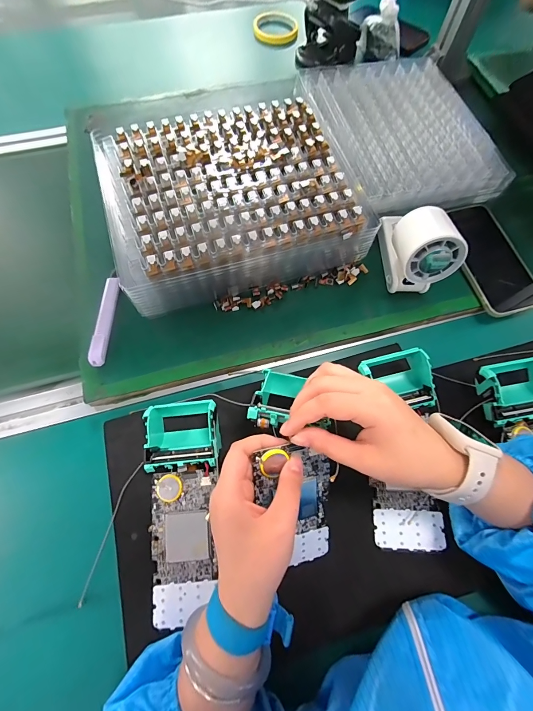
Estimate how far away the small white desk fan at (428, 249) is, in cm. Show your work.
Edge pixels: (379, 248), (468, 248)
Actual span ≈ 10.2 cm
Span in the image = 468 - 379 = 89 px
Focal length ≈ 320 px
Depth = focal length · actual span / span in the image = 320 · 10.2 / 89 = 36.7 cm
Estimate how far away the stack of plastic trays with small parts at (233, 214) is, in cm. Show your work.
Edge pixels: (109, 238), (352, 173)
Actual span ≈ 30.6 cm
Span in the image = √((352 - 109)² + (238 - 173)²) = 252 px
Depth = focal length · actual span / span in the image = 320 · 30.6 / 252 = 38.9 cm
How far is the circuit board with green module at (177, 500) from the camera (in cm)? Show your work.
Edge pixels: (181, 402), (181, 627)
Actual span ≈ 21.7 cm
Span in the image = 627 - 402 = 225 px
Depth = focal length · actual span / span in the image = 320 · 21.7 / 225 = 30.9 cm
